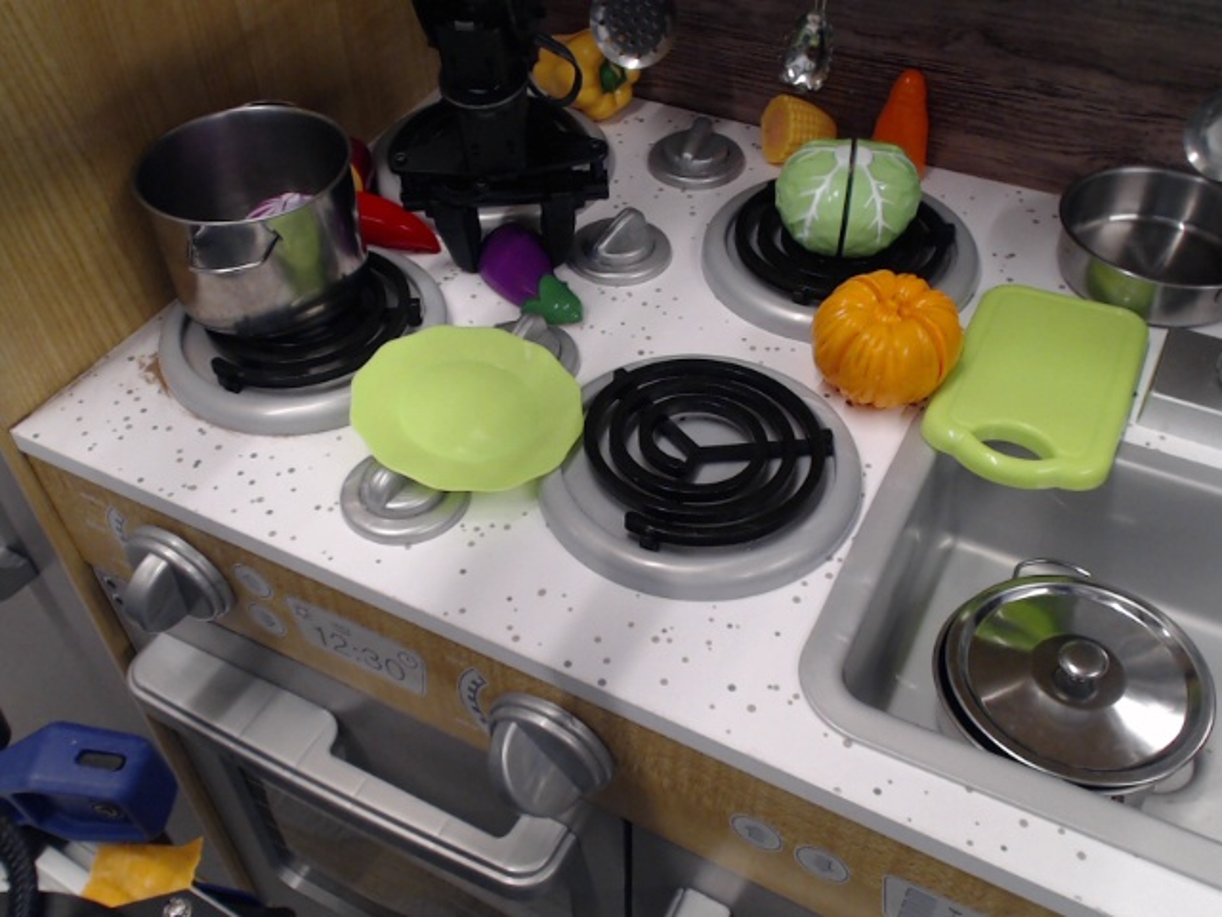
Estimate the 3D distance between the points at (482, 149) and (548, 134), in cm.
4.1
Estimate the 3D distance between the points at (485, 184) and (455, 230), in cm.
2.6
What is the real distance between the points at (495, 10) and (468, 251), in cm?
13.1
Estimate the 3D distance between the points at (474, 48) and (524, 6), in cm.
2.8
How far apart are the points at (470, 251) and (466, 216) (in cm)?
1.7
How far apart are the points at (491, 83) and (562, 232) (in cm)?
9.2
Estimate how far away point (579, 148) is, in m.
0.545
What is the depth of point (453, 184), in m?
0.558
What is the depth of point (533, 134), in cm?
55.1
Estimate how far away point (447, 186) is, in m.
0.551
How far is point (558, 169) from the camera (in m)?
0.540
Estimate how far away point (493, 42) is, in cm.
47.6
